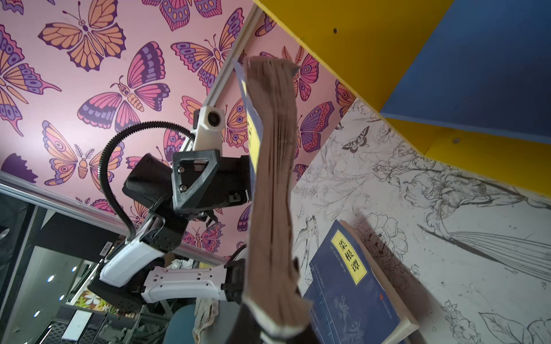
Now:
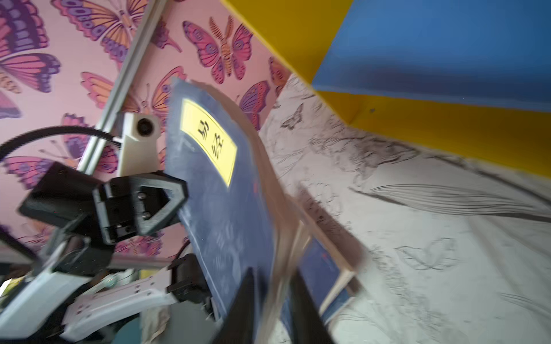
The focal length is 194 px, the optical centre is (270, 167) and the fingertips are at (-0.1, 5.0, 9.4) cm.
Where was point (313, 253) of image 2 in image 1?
[367, 290]
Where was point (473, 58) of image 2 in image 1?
out of view
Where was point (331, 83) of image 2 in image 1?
[402, 113]
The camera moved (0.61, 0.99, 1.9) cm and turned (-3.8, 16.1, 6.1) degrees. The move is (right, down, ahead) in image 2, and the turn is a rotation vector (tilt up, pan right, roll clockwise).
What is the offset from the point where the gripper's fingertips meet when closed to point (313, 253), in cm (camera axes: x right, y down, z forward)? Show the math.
In image 1: (367, 290)
Lens distortion: small
With the camera's turn undone = (367, 290) rotated by (3.8, -16.1, -6.1) degrees = (314, 255)
Shift in y = 255 - 253 = 2 px, too small to triangulate
Depth ≈ 32.8 cm
Right of the camera ≈ 7.2 cm
Down from the camera ≈ 13.6 cm
Offset = (right, down, depth) - fingertips = (7.2, 13.6, 32.8) - (-0.1, 5.0, 9.4) = (7.3, 8.6, 23.4) cm
Would closing now pinch that exact spot? no
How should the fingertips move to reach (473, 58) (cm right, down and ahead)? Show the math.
In image 1: out of view, so can't triangulate
Depth ≈ 16.2 cm
Right of the camera ≈ 17.0 cm
Down from the camera ≈ -8.6 cm
Offset = (right, down, depth) - fingertips = (17.0, -8.6, 16.2) - (-0.1, 5.0, 9.4) = (17.1, -13.6, 6.8) cm
Would closing now pinch that exact spot? no
